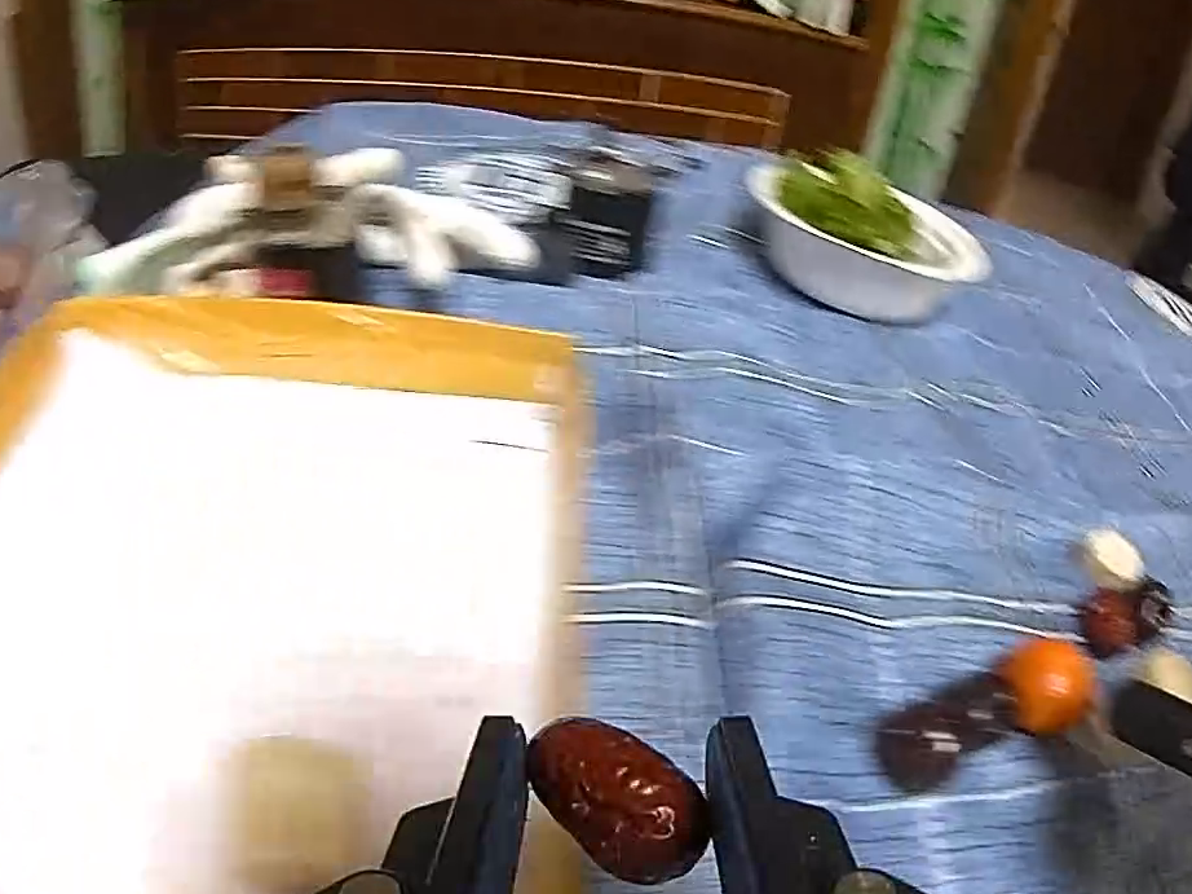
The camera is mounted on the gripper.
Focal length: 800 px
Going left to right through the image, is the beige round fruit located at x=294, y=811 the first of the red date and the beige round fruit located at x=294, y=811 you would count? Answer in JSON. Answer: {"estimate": "yes"}
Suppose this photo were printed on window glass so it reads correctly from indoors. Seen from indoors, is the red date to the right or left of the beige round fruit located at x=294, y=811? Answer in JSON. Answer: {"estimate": "right"}
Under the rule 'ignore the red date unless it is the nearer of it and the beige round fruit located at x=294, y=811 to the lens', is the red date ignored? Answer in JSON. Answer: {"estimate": "no"}
